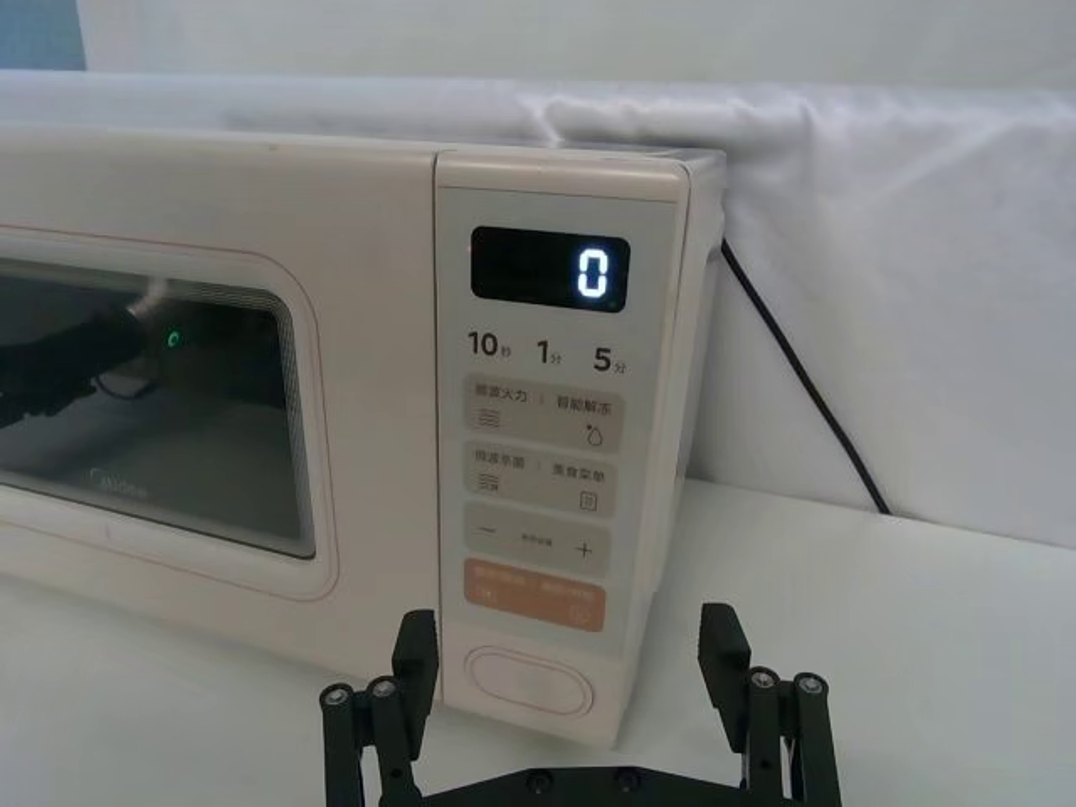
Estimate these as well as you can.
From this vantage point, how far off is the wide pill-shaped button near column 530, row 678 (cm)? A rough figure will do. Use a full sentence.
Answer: From where the picture was taken, the wide pill-shaped button near column 530, row 678 is about 28 cm away.
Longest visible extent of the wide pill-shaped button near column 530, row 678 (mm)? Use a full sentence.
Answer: Taking its longest dimension, the wide pill-shaped button near column 530, row 678 measures about 57 mm.
